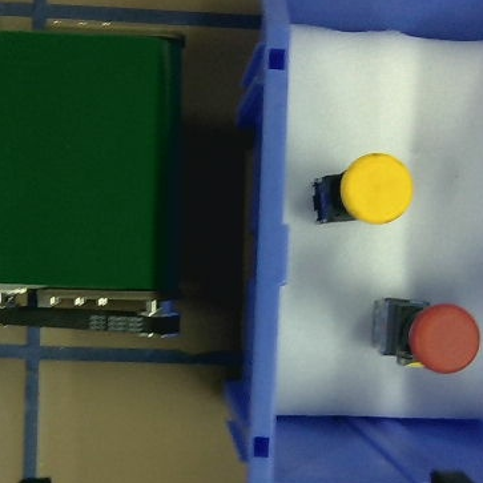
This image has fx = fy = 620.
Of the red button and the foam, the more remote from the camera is the foam.
